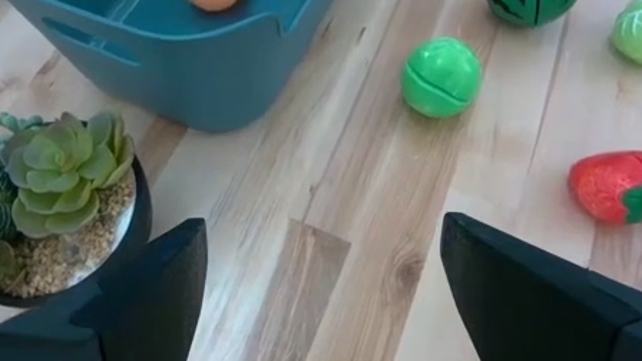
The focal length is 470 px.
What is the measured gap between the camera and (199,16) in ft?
1.161

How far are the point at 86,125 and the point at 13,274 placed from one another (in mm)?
86

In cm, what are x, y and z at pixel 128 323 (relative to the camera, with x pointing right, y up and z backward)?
(-2.7, -2.0, -6.4)

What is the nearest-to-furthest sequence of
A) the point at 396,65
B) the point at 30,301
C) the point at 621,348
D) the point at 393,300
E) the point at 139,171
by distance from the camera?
the point at 621,348 → the point at 30,301 → the point at 139,171 → the point at 393,300 → the point at 396,65

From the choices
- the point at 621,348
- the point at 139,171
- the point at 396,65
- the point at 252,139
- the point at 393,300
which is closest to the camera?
the point at 621,348

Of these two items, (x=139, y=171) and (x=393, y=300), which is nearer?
(x=139, y=171)

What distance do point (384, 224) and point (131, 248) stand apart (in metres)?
0.150

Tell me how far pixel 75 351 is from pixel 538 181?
0.310m

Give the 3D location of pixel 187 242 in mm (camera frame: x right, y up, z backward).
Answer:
(-26, -12, -88)

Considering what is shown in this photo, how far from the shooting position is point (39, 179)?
214 mm

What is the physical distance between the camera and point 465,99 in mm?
301

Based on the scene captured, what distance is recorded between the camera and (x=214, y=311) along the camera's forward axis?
26.9 centimetres

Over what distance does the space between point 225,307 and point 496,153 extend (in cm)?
20.0

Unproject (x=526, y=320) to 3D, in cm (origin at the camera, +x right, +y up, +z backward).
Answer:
(3.3, -2.3, -8.0)

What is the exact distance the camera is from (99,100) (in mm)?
323

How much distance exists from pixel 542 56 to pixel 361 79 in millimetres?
136

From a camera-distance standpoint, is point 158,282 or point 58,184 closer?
point 158,282

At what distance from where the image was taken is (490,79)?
34.3cm

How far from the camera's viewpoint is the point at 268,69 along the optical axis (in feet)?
0.862

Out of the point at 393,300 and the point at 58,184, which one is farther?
the point at 393,300

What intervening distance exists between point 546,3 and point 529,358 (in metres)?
0.314

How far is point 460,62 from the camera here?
295mm

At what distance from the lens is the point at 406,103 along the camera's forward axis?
13.06 inches
